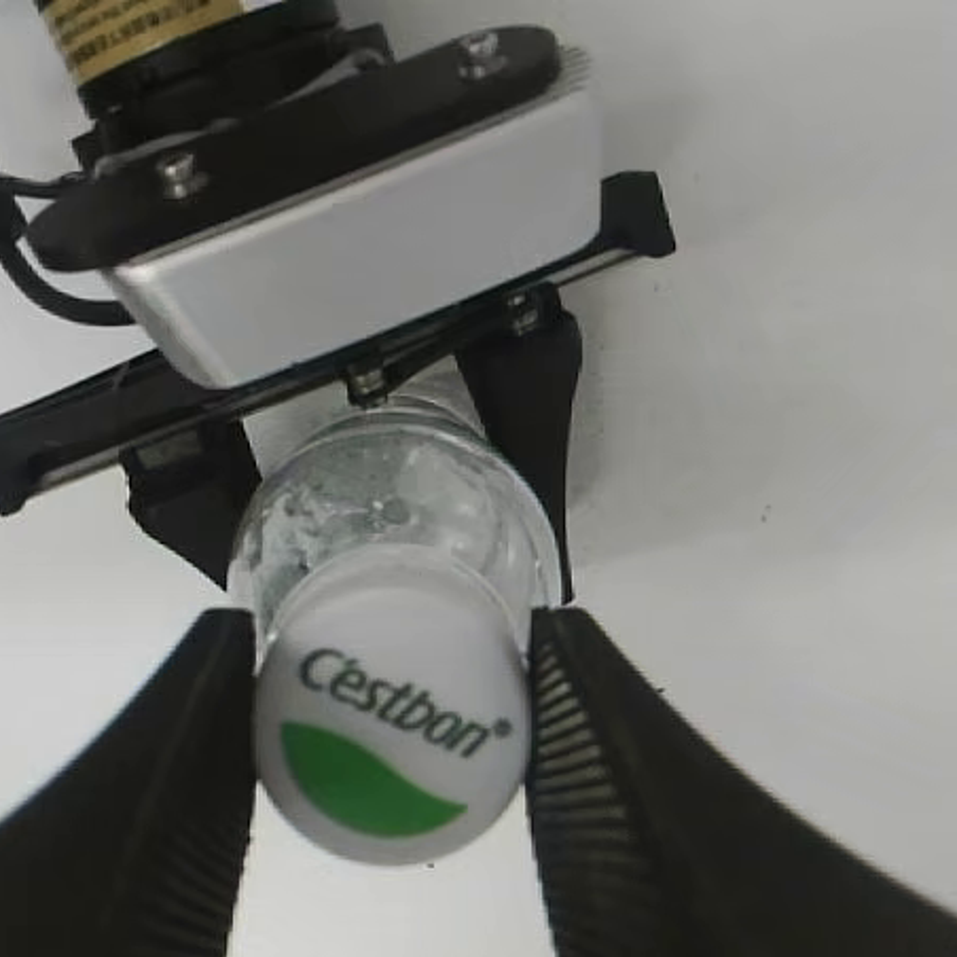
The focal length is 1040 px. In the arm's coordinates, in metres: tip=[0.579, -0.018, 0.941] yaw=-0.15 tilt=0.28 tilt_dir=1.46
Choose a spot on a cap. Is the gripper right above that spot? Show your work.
Cap: pixel (384, 731)
Spot straight below the gripper: (395, 687)
Gap right in the picture ≈ -0.001 m
Gap up in the picture ≈ 0.001 m
Picture right, in the arm's axes = (cos(yaw), sin(yaw)) = (cos(-0.15), sin(-0.15)) = (0.989, -0.149)
Picture up, in the arm's axes = (-sin(yaw), cos(yaw)) = (0.149, 0.989)
Move = gap right × picture right + gap up × picture up = -0.001 × (0.989, -0.149) + 0.001 × (0.149, 0.989) = (-0.001, 0.001) m
Goal = tip + move = (0.579, -0.018) + (-0.001, 0.001) = (0.578, -0.017) m
Length of the move = √((-0.001)² + 0.001²) = 0.001 m
Lined up (within 0.02 m)? 0.001 < 0.02, so yes
